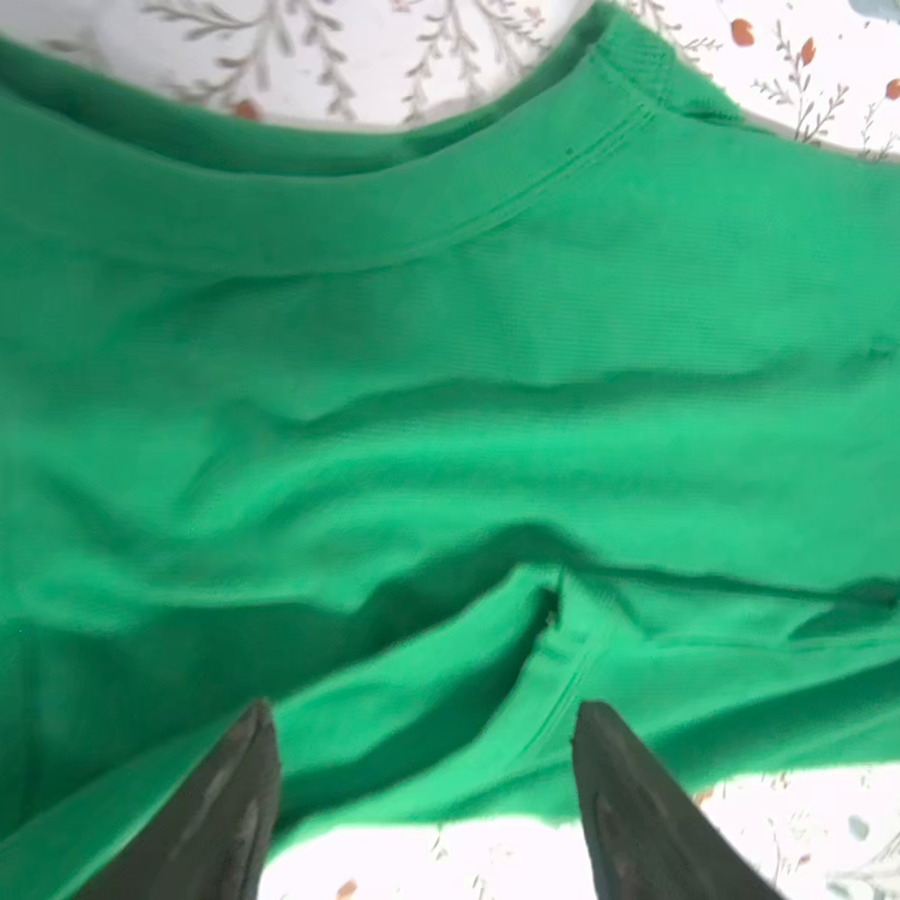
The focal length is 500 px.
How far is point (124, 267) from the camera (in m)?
0.132
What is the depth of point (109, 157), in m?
0.124
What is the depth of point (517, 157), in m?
0.149
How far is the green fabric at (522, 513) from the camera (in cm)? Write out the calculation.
Physical span ≈ 23.6 cm
Edge pixels: (521, 86), (524, 813)
Span in pixels = √((524 − 521)² + (813 − 86)²) = 727 px
Depth = focal length × physical span / span in pixels = 500 × 23.6 / 727 = 16.2 cm
